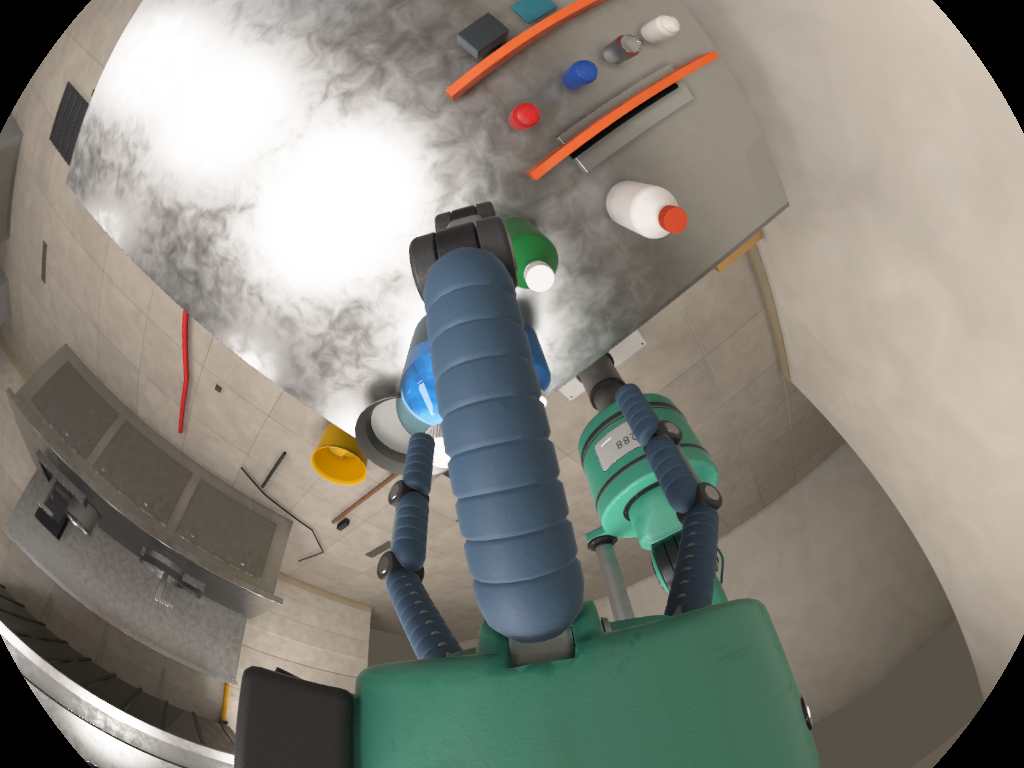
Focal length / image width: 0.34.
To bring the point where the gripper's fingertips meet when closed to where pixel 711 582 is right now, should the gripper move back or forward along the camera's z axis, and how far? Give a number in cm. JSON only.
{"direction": "back", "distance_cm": 8.7}

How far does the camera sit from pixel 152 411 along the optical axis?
1764 mm

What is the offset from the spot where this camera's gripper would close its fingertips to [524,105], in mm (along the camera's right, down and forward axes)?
(23, -489, 297)

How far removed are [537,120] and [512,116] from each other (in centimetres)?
4.7

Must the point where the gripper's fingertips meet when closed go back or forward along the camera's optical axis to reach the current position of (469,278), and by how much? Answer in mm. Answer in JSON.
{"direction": "back", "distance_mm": 126}

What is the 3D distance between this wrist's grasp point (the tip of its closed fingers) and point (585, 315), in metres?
0.722

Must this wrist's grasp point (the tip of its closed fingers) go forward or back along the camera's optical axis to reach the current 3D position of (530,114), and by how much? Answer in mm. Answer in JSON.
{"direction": "forward", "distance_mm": 308}

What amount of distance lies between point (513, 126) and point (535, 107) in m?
0.078

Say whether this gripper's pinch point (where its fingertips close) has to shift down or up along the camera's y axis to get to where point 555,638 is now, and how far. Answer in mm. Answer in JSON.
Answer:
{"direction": "down", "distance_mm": 44}

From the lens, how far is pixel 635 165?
632 millimetres

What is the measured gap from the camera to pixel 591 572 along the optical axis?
3.973 meters

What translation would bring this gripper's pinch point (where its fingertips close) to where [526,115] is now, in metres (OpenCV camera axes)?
(0.027, -0.472, 0.308)

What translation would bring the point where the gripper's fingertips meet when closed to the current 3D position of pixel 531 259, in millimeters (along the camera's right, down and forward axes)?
(30, -181, 323)

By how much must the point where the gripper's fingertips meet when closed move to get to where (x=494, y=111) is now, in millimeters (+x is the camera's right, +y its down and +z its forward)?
(-35, -545, 369)

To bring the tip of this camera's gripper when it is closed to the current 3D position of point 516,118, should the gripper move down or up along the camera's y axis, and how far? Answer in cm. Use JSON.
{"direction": "up", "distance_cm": 46.9}

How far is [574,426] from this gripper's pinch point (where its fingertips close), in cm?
216.9

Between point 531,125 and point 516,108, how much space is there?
0.043 metres

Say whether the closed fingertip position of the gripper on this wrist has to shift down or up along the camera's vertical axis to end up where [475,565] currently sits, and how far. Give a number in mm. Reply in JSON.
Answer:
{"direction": "down", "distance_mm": 33}

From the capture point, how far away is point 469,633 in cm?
549.1

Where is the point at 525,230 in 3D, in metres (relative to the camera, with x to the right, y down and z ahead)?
(0.023, -0.261, 0.544)
